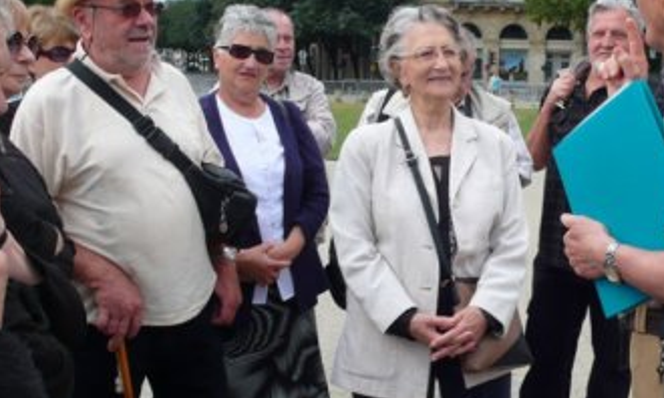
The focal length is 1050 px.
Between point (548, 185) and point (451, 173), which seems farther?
point (548, 185)

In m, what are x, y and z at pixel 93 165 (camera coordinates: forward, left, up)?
(3.64, 0.82, 0.12)

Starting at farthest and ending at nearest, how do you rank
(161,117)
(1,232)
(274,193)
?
(274,193), (161,117), (1,232)

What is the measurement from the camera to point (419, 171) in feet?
12.5

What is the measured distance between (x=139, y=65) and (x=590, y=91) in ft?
7.62

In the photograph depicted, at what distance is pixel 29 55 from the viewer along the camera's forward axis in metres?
4.13

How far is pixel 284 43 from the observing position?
257 inches

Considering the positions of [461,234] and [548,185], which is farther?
[548,185]

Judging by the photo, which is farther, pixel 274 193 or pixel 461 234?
pixel 274 193

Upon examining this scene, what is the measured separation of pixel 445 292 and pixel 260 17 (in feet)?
6.40

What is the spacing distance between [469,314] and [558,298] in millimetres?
1561

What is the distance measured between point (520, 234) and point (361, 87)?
56.7m

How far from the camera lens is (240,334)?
4726 mm

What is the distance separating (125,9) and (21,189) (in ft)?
3.60

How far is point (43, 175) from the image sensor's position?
370 centimetres

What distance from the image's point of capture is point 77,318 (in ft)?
9.40

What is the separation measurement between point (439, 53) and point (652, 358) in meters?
1.55

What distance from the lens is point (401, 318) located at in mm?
3630

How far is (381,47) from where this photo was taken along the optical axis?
4.45 meters

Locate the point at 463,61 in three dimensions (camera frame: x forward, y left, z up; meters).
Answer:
(4.44, -0.56, 0.59)

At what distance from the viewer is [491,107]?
549cm

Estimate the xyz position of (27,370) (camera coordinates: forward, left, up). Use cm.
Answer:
(175, 50, -28)

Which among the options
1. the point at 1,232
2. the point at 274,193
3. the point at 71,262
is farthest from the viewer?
the point at 274,193
